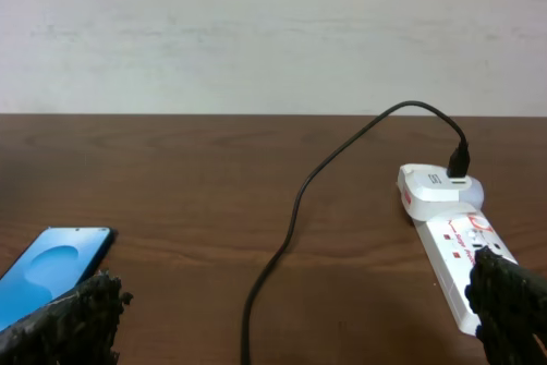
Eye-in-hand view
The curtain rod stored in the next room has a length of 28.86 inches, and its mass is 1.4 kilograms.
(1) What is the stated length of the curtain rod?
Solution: The stated length of the curtain rod is 28.86 inches.
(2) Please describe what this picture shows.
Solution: The picture shows a brown wood-grain surface against a pale wall, with a blue flat device on the left, a white power strip holding a plugged-in white adapter on the right, a black cable running from the adapter, and dark gripper fingers at the lower corners.
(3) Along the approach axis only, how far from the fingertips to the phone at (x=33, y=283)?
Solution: Close to 6.3 in.
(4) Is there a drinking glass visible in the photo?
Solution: No, there is not.
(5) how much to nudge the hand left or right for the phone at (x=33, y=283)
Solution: It's 8.4 in to the left.
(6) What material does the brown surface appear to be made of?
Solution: The brown surface appears to be made of wood or a wood-like laminate.
